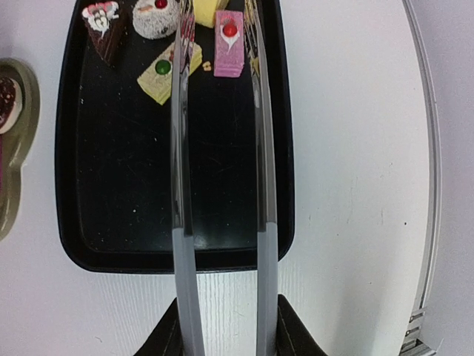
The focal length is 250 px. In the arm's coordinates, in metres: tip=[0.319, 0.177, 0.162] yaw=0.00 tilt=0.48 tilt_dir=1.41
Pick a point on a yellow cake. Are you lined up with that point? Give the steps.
Yellow cake: at (164, 74)
Going straight down, the gripper lands at: (216, 231)
Offset right in the image ≈ -0.047 m
Offset up in the image ≈ 0.150 m
Image right, in the arm's axes = (cos(yaw), sin(yaw)) = (cos(0.00), sin(0.00)) = (1.000, 0.000)
Image up, in the arm's axes = (-sin(yaw), cos(yaw)) = (0.000, 1.000)
Move = offset right × image right + offset up × image up = -0.047 × (1.000, 0.000) + 0.150 × (0.000, 1.000) = (-0.047, 0.150) m
Goal = tip + move = (0.319, 0.177) + (-0.047, 0.150) = (0.272, 0.327) m
Length of the move = √((-0.047)² + 0.150²) = 0.157 m
Lined up (within 0.02 m)? 0.157 ≥ 0.02, so no
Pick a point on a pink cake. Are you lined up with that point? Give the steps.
Pink cake: at (228, 33)
Going straight down, the gripper lands at: (216, 231)
Offset right in the image ≈ 0.011 m
Offset up in the image ≈ 0.194 m
Image right, in the arm's axes = (cos(yaw), sin(yaw)) = (cos(0.00), sin(0.00)) = (1.000, 0.000)
Image up, in the arm's axes = (-sin(yaw), cos(yaw)) = (0.000, 1.000)
Move = offset right × image right + offset up × image up = 0.011 × (1.000, 0.000) + 0.194 × (0.000, 1.000) = (0.011, 0.194) m
Goal = tip + move = (0.319, 0.177) + (0.011, 0.194) = (0.330, 0.371) m
Length of the move = √(0.011² + 0.194²) = 0.194 m
Lined up (within 0.02 m)? 0.194 ≥ 0.02, so no
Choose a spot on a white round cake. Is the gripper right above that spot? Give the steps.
White round cake: at (154, 16)
Going straight down, the gripper lands at: (216, 231)
Offset right in the image ≈ -0.065 m
Offset up in the image ≈ 0.224 m
Image right, in the arm's axes = (cos(yaw), sin(yaw)) = (cos(0.00), sin(0.00)) = (1.000, 0.000)
Image up, in the arm's axes = (-sin(yaw), cos(yaw)) = (0.000, 1.000)
Move = offset right × image right + offset up × image up = -0.065 × (1.000, 0.000) + 0.224 × (0.000, 1.000) = (-0.065, 0.224) m
Goal = tip + move = (0.319, 0.177) + (-0.065, 0.224) = (0.254, 0.401) m
Length of the move = √((-0.065)² + 0.224²) = 0.233 m
Lined up (within 0.02 m)? 0.233 ≥ 0.02, so no
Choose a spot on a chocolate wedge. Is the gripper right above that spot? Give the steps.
Chocolate wedge: at (104, 30)
Going straight down, the gripper lands at: (216, 231)
Offset right in the image ≈ -0.118 m
Offset up in the image ≈ 0.211 m
Image right, in the arm's axes = (cos(yaw), sin(yaw)) = (cos(0.00), sin(0.00)) = (1.000, 0.000)
Image up, in the arm's axes = (-sin(yaw), cos(yaw)) = (0.000, 1.000)
Move = offset right × image right + offset up × image up = -0.118 × (1.000, 0.000) + 0.211 × (0.000, 1.000) = (-0.118, 0.211) m
Goal = tip + move = (0.319, 0.177) + (-0.118, 0.211) = (0.201, 0.388) m
Length of the move = √((-0.118)² + 0.211²) = 0.242 m
Lined up (within 0.02 m)? 0.242 ≥ 0.02, so no
